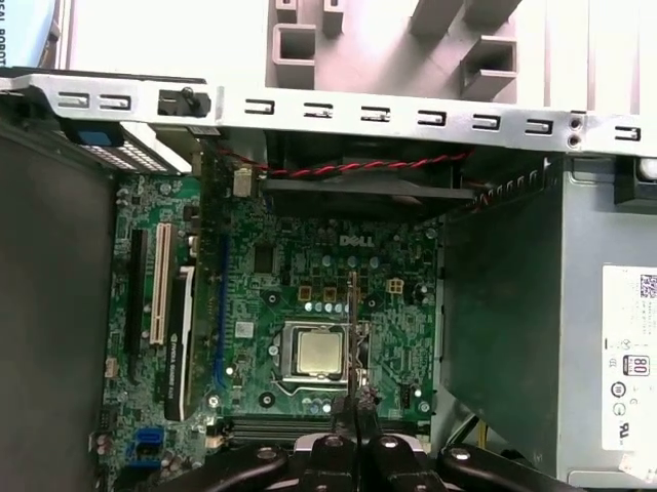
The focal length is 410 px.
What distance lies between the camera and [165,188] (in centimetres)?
30.4

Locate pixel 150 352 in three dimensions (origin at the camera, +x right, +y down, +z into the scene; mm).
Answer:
(-129, 73, 295)

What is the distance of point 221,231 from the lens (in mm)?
282

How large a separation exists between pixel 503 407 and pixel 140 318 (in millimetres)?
244

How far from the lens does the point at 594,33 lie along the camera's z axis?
34.4 cm

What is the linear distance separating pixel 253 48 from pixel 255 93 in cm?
20.5

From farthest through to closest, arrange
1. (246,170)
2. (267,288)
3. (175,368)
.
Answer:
(267,288) → (246,170) → (175,368)

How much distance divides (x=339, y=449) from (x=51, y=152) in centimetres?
22.8

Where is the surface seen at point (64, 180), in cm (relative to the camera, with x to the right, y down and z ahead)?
(-15.8, -4.3, 24.3)

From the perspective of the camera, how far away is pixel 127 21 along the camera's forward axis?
1.055 feet

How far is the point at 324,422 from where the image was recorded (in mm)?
302

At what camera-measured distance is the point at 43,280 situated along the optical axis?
223 mm

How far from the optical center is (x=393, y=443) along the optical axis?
114mm

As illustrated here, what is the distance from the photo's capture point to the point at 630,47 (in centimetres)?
34.5

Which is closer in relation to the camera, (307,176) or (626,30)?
(307,176)

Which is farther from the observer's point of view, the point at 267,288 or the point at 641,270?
the point at 267,288

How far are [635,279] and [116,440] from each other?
13.13 inches

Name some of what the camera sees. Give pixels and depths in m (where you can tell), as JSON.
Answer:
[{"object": "silver processor socket", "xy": [316, 351], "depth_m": 0.300}, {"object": "ram", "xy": [352, 328]}]
